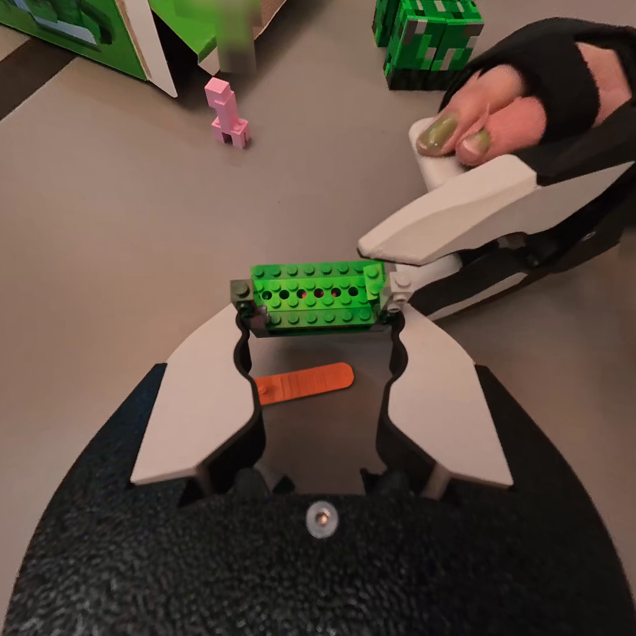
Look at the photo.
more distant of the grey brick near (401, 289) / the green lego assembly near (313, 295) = The green lego assembly.
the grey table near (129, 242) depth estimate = 8 in.
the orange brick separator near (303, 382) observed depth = 7 in.
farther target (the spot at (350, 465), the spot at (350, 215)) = The spot at (350, 215).
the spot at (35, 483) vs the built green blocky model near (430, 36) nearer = The spot at (35, 483).
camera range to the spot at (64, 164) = 8 in.
